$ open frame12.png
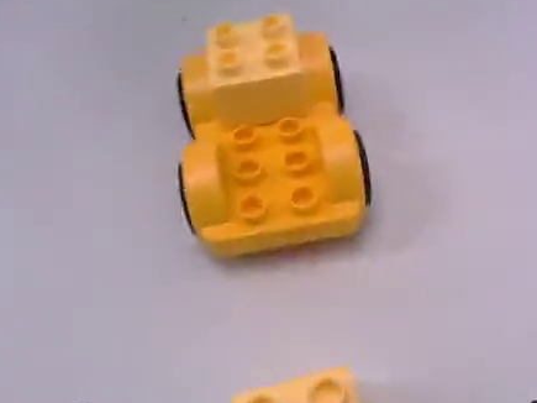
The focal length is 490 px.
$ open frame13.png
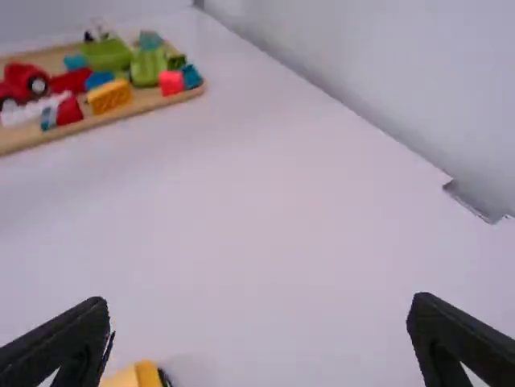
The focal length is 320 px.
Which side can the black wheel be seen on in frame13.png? left
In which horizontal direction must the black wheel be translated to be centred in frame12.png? left
